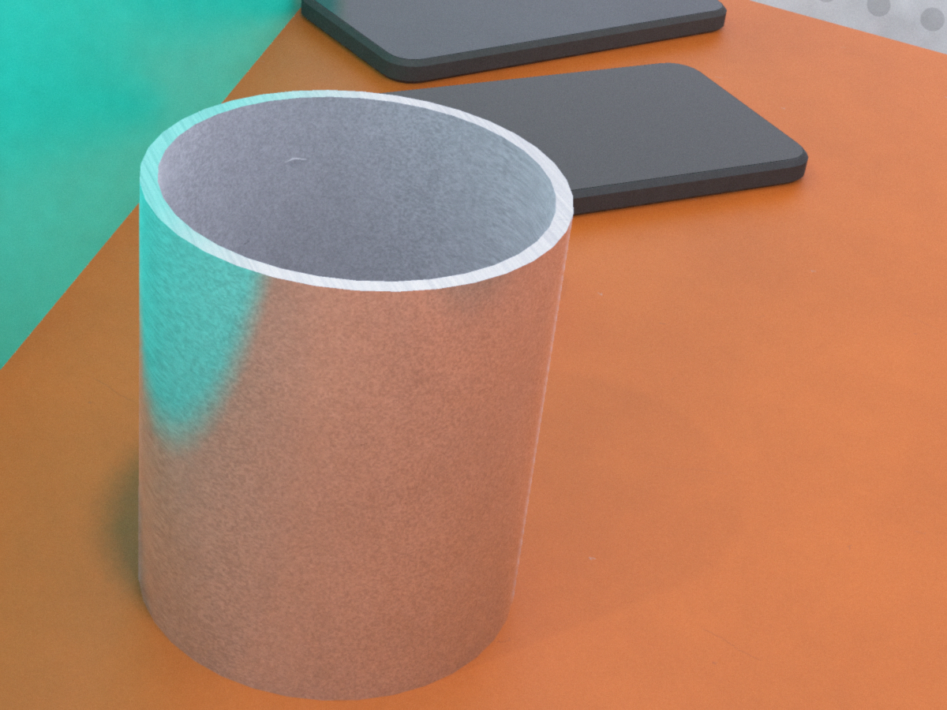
Distance of the mug at (339, 397) from the lens (centimeters)? Number only.
Answer:
27.8
Measure the straight-line distance from the surface at (282, 401) to the mug at (339, 397). Report lengths in centimeters. Number only.
Answer:
1.0
What distance is the surface at (282, 401) from the camera at (centimeters)? Number only.
Answer:
28.0
How much is the distance from the surface at (600, 418) to the surface at (38, 99) (centimeters)? Number only.
Answer:
14.6
Which is the more distant of the surface at (798, 14) and the surface at (600, 418)?
Answer:
surface at (798, 14)
Is the surface at (496, 607) more in the foreground than the surface at (38, 99)?
Answer:
Yes.
